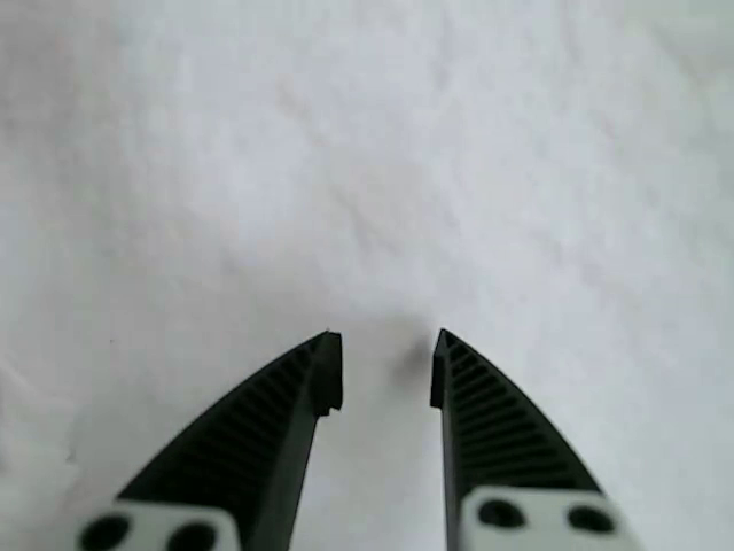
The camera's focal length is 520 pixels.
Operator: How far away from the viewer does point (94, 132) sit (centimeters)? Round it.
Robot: I'd say 13 cm.
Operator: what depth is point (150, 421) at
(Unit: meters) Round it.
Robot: Maybe 0.14 m.
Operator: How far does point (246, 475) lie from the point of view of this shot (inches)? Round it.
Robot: I'd say 3 in.
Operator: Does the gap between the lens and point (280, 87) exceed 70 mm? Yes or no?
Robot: yes
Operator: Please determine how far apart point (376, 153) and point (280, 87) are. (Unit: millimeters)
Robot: Around 28 mm.
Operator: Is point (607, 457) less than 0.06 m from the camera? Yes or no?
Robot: no
